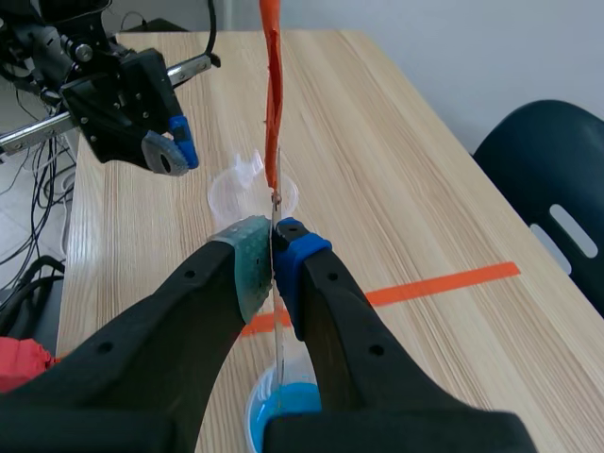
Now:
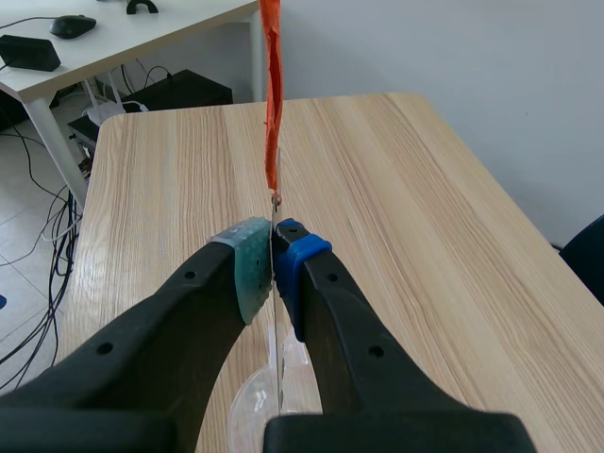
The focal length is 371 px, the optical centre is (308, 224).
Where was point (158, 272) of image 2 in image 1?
hidden
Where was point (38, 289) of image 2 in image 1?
[18, 223]
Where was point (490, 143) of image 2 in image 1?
[433, 89]
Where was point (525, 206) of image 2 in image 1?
[462, 146]
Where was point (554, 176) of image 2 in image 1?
[484, 116]
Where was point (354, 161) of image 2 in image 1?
[310, 79]
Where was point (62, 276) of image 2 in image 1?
[44, 208]
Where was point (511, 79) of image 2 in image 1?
[450, 30]
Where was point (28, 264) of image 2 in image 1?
[6, 201]
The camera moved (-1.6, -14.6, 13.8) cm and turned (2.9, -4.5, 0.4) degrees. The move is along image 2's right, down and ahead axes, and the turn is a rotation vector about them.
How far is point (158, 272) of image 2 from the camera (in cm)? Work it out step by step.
In image 1: hidden, so can't triangulate
Estimated depth ≈ 43.7 cm
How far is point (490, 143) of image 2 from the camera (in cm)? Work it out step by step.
In image 1: (433, 89)
Lens distortion: small
Corrected for the turn = (433, 89) rotated by (-2.9, 4.5, -0.4) degrees = (463, 105)
Disparity in y = 105 − 143 = -38 px
Pixels from centre = 105 − 224 = -119 px
Depth = (focal length × move down − pixels from centre × move ahead) / disparity = (371 × (-14.6) − (-119) × 13.8) / (-38) = (-5416.6 − (-1642.2)) / (-38) = -3774.4 / (-38) = 99.3 cm
